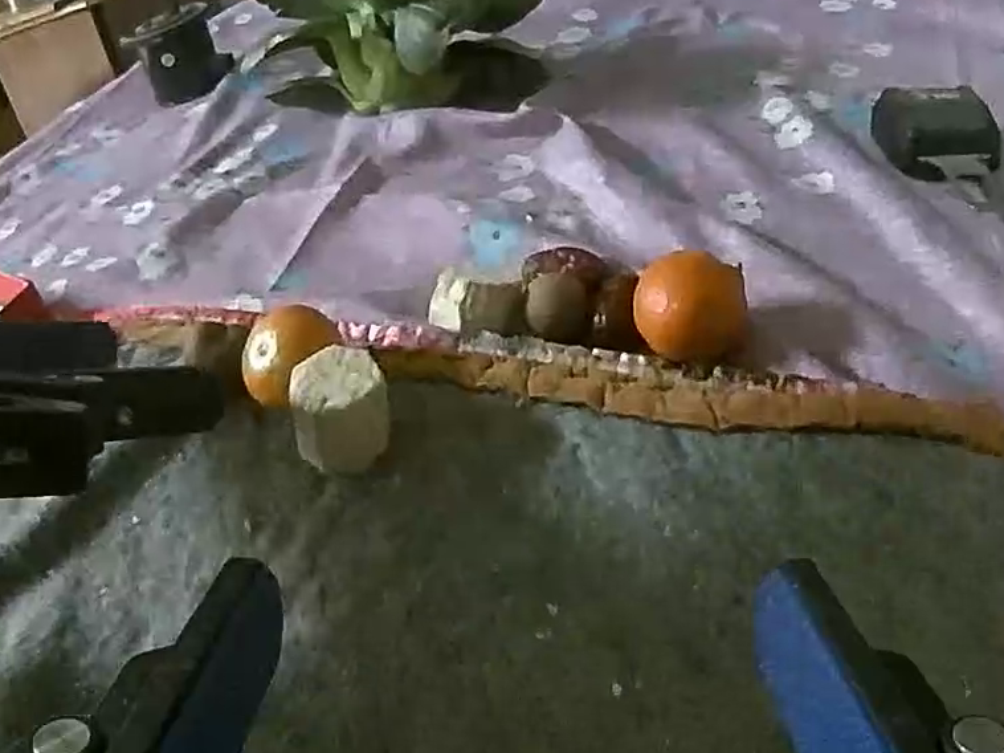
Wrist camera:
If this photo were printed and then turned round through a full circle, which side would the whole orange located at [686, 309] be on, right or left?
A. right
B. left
A. right
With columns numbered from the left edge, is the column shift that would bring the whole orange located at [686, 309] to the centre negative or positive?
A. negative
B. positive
A. negative
